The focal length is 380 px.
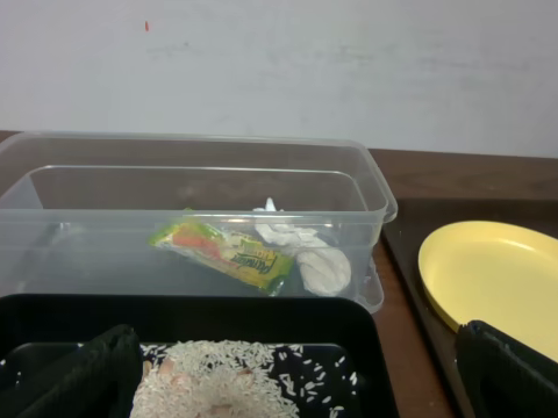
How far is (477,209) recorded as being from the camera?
0.45m

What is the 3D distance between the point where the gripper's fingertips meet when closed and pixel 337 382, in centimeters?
18.7

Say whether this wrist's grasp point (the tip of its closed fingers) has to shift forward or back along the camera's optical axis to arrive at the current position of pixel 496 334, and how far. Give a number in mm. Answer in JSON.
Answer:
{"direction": "back", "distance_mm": 18}

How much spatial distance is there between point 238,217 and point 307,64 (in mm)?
364

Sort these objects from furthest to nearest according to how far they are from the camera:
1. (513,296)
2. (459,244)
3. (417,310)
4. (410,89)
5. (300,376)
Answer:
(410,89) > (459,244) > (513,296) > (417,310) > (300,376)

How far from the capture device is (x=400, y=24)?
1.675 feet

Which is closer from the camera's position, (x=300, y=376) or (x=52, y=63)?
(x=300, y=376)

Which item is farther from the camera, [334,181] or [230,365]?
[334,181]

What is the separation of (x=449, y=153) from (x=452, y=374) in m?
0.43

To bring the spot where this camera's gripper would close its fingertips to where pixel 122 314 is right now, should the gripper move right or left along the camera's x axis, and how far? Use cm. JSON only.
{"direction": "left", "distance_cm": 11.5}

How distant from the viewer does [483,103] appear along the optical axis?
56.1cm

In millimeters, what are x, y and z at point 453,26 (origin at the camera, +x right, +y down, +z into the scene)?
(242, -253, 508)

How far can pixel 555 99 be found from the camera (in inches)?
21.71

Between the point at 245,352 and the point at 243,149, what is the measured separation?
185 mm

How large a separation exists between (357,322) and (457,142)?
445mm

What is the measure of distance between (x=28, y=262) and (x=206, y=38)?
1.265 ft

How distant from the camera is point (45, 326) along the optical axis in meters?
0.27

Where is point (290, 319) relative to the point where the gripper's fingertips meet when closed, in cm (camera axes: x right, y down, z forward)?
(0.5, 4.7, 18.0)

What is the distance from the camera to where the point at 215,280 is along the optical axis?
289mm

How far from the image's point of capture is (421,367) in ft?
0.88

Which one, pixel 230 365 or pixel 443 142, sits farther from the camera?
pixel 443 142

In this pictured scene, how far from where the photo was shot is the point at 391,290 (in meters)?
0.33

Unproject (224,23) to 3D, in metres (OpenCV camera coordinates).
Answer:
(-0.074, -0.255, 0.521)

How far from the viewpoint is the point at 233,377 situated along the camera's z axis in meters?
0.26

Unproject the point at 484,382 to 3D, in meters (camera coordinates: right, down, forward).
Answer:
(0.043, 0.036, 0.076)

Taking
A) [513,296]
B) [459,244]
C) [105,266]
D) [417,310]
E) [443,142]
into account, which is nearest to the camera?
[105,266]

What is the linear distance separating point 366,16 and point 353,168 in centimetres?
27.8
